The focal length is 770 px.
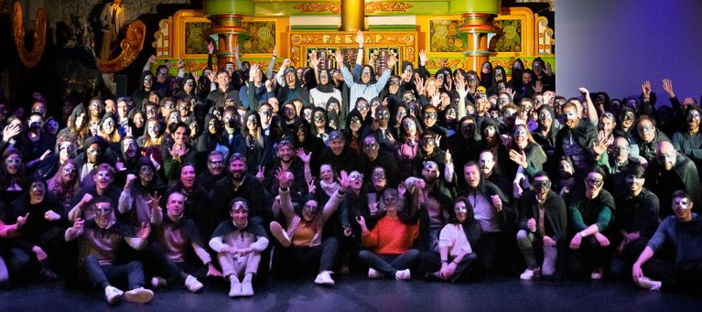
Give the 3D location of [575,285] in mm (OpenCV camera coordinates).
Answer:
(1645, 947, 5649)

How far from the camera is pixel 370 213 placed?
6.12m

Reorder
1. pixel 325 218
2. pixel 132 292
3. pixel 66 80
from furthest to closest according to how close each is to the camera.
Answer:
pixel 66 80, pixel 325 218, pixel 132 292

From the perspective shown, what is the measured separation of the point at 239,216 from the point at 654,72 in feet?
20.0

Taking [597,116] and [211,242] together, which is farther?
[597,116]

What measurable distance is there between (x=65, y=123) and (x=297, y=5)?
5072 millimetres

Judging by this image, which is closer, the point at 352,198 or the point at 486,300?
the point at 486,300

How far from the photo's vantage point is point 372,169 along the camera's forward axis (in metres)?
6.61

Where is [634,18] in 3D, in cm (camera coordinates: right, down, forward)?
(358, -173, 971)

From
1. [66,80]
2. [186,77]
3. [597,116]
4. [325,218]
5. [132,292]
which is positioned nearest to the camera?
[132,292]

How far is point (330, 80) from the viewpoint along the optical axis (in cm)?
893

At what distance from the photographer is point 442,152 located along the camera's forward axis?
6779mm

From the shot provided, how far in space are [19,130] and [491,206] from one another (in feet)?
13.4

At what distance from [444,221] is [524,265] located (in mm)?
710

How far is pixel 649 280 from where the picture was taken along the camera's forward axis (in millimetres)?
5462

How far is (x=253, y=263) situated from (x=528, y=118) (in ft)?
11.5

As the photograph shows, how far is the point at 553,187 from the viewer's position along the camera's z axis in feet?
21.3

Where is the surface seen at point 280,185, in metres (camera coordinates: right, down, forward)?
(-0.55, 0.23, 5.98)

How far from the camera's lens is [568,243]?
5903 millimetres

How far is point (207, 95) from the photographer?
373 inches

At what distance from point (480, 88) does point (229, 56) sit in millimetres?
4200

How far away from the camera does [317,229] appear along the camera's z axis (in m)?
6.06

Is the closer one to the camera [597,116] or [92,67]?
[597,116]
